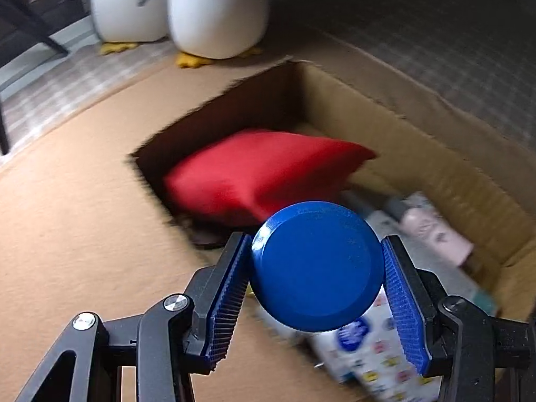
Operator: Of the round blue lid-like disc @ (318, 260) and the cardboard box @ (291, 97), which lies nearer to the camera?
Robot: the round blue lid-like disc
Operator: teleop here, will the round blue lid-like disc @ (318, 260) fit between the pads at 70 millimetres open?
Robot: yes
